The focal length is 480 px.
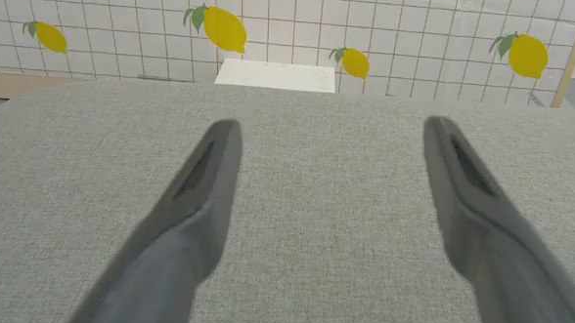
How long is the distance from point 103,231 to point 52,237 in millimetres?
28

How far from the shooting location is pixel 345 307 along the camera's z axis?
24.1 centimetres

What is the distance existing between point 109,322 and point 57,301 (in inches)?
8.08

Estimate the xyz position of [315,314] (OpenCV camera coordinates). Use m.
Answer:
(0.014, 0.073, 0.239)

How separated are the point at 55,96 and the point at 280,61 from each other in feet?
1.823

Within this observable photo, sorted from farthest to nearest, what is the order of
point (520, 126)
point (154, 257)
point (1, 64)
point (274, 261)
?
point (1, 64)
point (520, 126)
point (274, 261)
point (154, 257)

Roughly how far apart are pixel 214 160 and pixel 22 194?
0.863 ft

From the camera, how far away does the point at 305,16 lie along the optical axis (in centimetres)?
86.4

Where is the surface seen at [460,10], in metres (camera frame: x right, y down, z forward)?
(0.318, -0.280, 0.835)

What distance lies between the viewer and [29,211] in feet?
0.978

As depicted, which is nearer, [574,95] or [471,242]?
[471,242]

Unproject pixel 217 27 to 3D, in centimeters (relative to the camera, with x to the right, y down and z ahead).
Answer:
(-13.4, -25.7, 89.1)

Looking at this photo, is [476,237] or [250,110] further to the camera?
[250,110]

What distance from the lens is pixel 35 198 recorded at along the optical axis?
30.7cm

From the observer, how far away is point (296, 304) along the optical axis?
0.243 meters

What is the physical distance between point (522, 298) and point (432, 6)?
854 millimetres

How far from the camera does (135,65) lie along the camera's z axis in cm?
95.6

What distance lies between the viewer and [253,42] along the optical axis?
35.66 inches

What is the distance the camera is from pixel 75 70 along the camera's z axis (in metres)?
0.974

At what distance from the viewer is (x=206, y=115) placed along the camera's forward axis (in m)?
0.382

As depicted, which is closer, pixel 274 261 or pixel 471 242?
pixel 471 242

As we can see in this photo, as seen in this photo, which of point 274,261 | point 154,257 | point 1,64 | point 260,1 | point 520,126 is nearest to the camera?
point 154,257

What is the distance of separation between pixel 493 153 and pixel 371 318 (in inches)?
6.92
